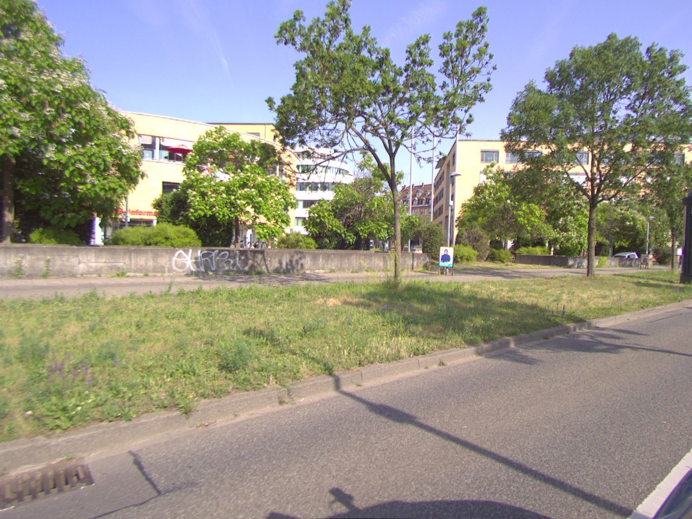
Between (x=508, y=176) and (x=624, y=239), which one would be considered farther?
(x=624, y=239)

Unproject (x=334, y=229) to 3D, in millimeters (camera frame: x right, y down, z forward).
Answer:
(-632, -1678, 24411)

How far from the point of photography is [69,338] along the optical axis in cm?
589

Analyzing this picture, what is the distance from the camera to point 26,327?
6.20m

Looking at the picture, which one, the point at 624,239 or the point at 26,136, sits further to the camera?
the point at 624,239

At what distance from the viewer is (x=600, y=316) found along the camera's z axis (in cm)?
968

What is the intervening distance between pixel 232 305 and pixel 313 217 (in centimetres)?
1631

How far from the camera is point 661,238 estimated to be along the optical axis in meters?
49.5

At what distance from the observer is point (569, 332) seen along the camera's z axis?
27.1 ft

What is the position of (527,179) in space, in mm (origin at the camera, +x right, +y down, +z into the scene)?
(9490, -4047, 22140)

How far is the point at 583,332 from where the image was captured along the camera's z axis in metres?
8.25

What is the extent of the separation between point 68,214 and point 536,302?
1585 centimetres

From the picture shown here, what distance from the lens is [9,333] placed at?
5.80 metres

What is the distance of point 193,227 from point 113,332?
15992mm

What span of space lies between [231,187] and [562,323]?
595 inches

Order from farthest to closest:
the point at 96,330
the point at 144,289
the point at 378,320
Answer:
the point at 144,289, the point at 378,320, the point at 96,330

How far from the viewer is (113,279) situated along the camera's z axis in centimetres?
1257

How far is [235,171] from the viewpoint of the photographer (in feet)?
69.1

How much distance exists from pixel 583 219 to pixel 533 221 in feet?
37.8

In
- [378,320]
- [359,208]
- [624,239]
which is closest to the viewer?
[378,320]

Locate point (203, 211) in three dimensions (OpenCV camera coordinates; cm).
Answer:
(-616, -201, 1882)

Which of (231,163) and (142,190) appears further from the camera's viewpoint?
(142,190)

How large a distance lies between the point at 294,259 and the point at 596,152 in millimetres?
12849
